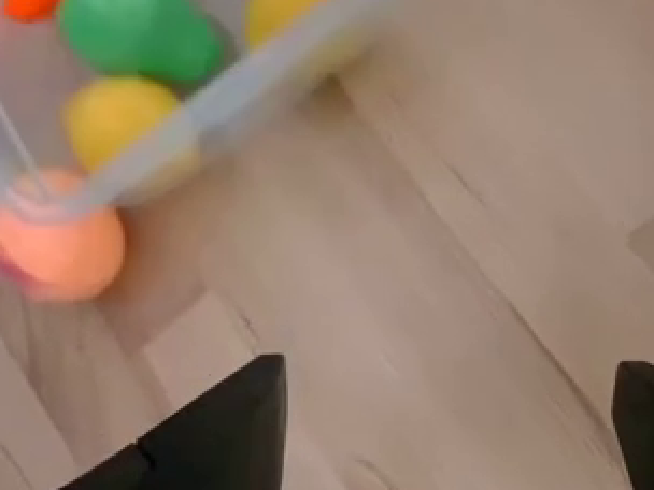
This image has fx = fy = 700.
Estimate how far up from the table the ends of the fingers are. around 154 mm
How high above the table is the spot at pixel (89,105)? around 44 mm
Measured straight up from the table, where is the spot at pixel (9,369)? around 0 mm
